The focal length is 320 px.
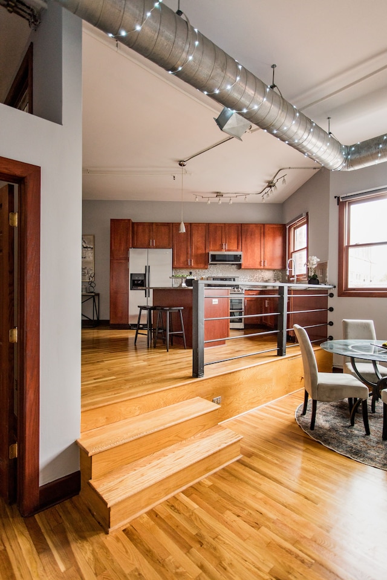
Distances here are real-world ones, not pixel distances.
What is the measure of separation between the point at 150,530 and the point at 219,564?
0.43 metres

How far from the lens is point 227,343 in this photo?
5.08 m

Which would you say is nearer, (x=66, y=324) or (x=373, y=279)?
(x=66, y=324)

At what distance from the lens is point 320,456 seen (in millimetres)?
2576

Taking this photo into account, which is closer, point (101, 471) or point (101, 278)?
point (101, 471)

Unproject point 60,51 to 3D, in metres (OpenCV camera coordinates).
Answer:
(-0.84, -1.51, 2.02)

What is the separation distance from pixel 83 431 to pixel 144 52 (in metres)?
2.54

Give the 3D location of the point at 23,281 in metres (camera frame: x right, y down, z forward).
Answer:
(-1.02, -0.05, 1.91)

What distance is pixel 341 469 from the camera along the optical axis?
238 centimetres

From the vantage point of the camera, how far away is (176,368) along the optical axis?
10.9 ft

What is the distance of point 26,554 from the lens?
159 centimetres

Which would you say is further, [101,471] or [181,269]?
[181,269]

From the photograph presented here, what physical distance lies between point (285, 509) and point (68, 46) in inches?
126

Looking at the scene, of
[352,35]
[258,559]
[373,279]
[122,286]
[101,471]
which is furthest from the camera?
[122,286]

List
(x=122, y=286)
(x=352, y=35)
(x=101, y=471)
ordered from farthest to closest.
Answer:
(x=122, y=286) → (x=352, y=35) → (x=101, y=471)

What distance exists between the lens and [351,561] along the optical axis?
1.56m

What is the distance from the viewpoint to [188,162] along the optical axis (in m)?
5.30

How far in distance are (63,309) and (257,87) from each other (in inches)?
92.1

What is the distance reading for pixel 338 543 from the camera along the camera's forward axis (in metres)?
1.67

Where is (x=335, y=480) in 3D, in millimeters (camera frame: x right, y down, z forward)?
(998, 1343, 2248)

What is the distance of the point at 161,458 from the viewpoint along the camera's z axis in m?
2.22

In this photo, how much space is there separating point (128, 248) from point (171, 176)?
1.85 meters

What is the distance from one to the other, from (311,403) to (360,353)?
3.97 ft
